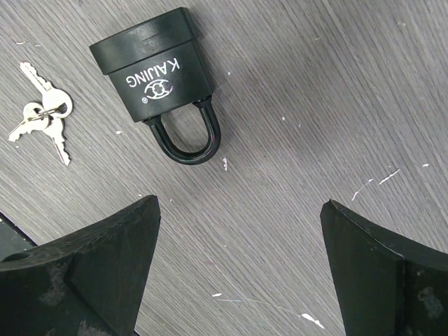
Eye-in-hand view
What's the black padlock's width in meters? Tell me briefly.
The breadth of the black padlock is about 0.05 m.
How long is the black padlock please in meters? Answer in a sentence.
The overall length of the black padlock works out to 0.09 m.
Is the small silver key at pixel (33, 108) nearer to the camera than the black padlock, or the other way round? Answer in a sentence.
Comparing how far the black padlock and the small silver key at pixel (33, 108) are from the camera, the nearer is the black padlock.
